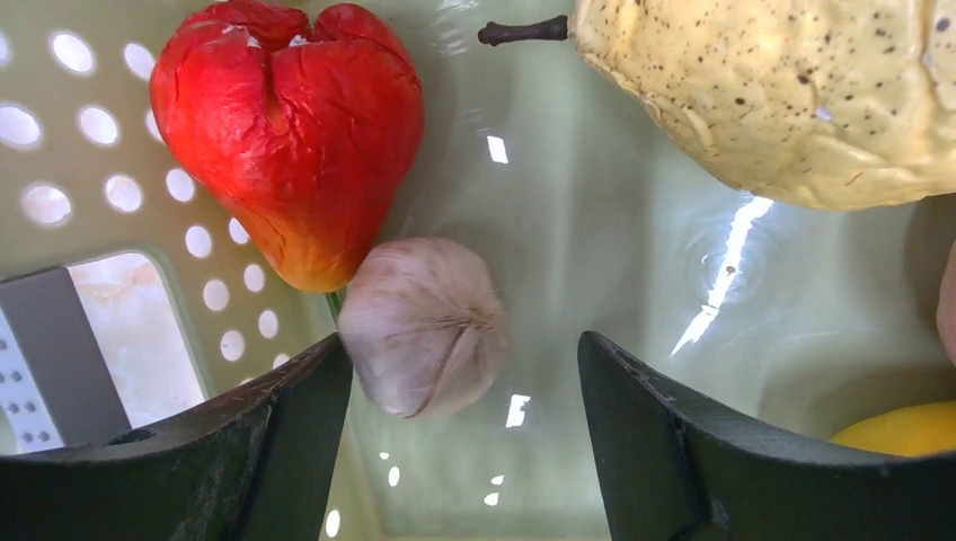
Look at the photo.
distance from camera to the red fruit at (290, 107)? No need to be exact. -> 9 centimetres
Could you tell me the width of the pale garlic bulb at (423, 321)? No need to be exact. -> 4 centimetres
